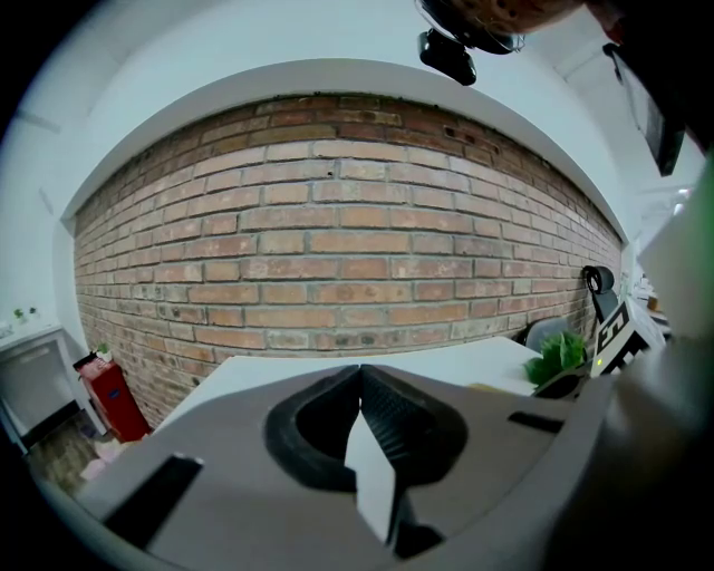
Which is nearest the camera out of pixel (502, 383) and pixel (205, 317)? Answer: pixel (502, 383)
Check whether pixel (231, 381) lies at a greater depth than pixel (396, 222). True or false? Answer: false
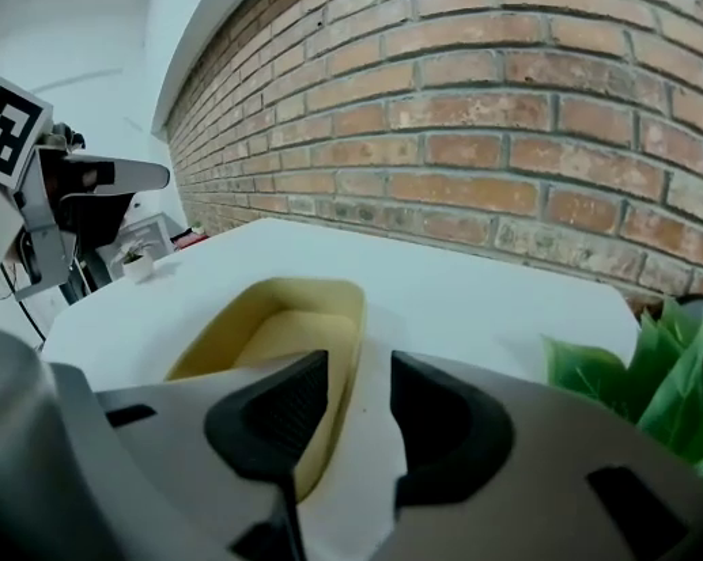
Which is nearest the camera out of pixel (458, 131) and pixel (290, 190)? Answer: pixel (458, 131)
Check whether pixel (461, 175) lies at a greater depth than pixel (375, 368). True or false? Answer: true
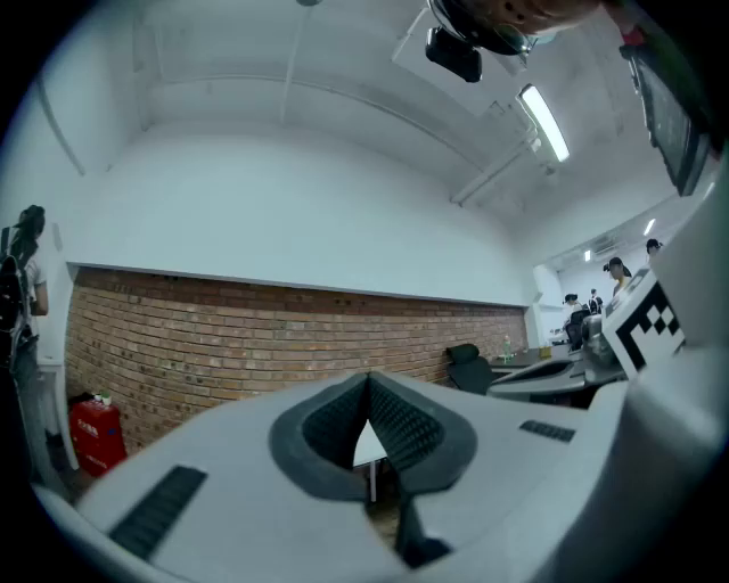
Which is nearest the camera out of pixel (402, 374) and pixel (374, 189)? Answer: pixel (402, 374)
Check whether pixel (409, 144) lies at a greater depth than pixel (493, 267). True or false? Answer: false
